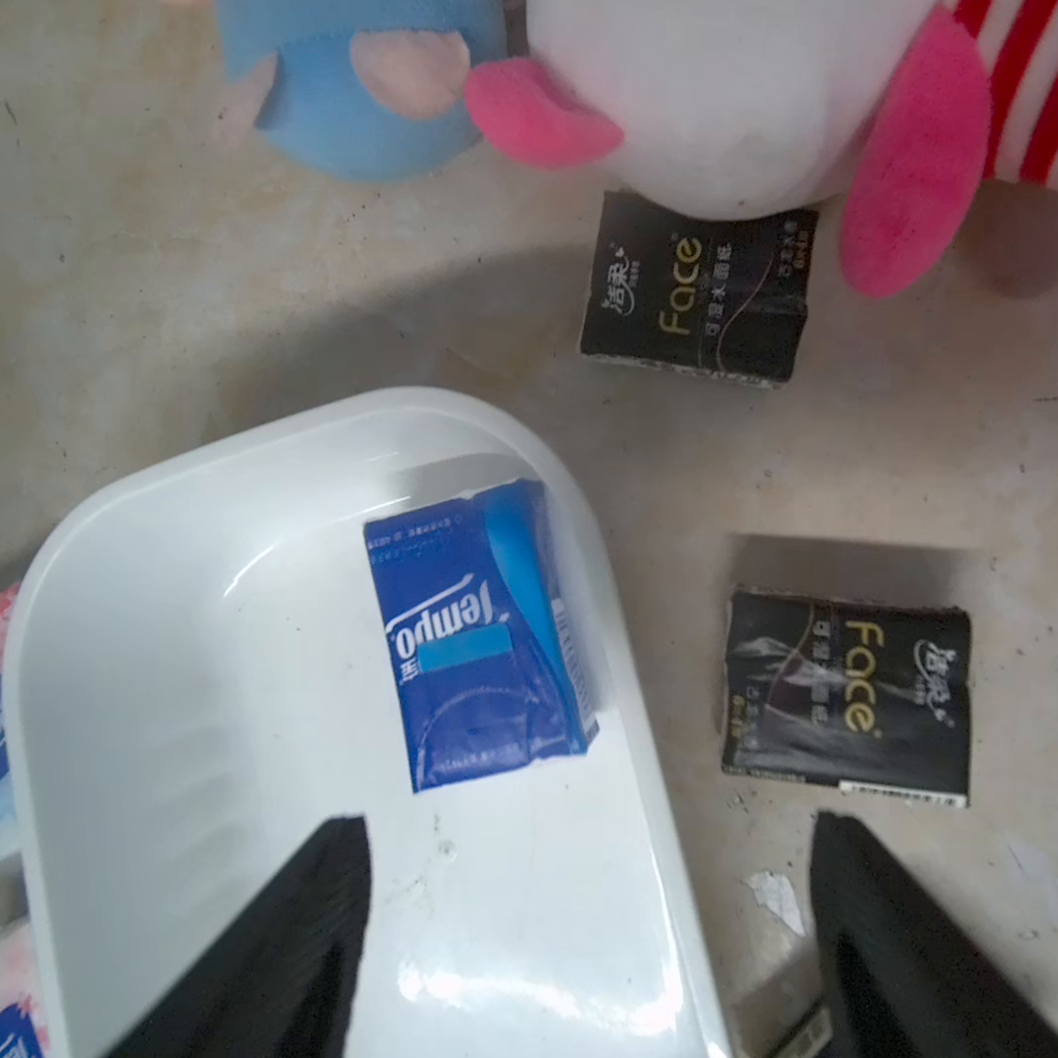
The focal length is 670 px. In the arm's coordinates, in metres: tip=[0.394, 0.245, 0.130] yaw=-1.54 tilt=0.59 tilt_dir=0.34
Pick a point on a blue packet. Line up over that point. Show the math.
Blue packet: at (483, 656)
Where the gripper would land: (635, 694)
Error right in the picture: about -0.039 m
Error up in the picture: about 0.014 m
Picture right, in the arm's axes = (cos(yaw), sin(yaw)) = (cos(-1.54), sin(-1.54)) = (0.031, -1.000)
Picture up, in the arm's axes = (-sin(yaw), cos(yaw)) = (1.000, 0.031)
Move = error right * picture right + error up * picture up = -0.039 * (0.031, -1.000) + 0.014 * (1.000, 0.031) = (0.013, 0.039) m
New position = tip + move = (0.394, 0.245) + (0.013, 0.039) = (0.407, 0.284) m
Distance to move = sqrt(0.013^2 + 0.039^2) = 0.041 m
Lined up to begin with (within 0.02 m)? 0.041 >= 0.02, so no
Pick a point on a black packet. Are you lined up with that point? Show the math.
Black packet: at (694, 301)
Where the gripper would land: (635, 694)
Error right in the picture: about 0.018 m
Error up in the picture: about 0.107 m
Picture right, in the arm's axes = (cos(yaw), sin(yaw)) = (cos(-1.54), sin(-1.54)) = (0.031, -1.000)
Picture up, in the arm's axes = (-sin(yaw), cos(yaw)) = (1.000, 0.031)
Move = error right * picture right + error up * picture up = 0.018 * (0.031, -1.000) + 0.107 * (1.000, 0.031) = (0.108, -0.015) m
New position = tip + move = (0.394, 0.245) + (0.108, -0.015) = (0.502, 0.230) m
Distance to move = sqrt(0.108^2 + (-0.015)^2) = 0.109 m
Lined up (within 0.02 m)? 0.109 >= 0.02, so no
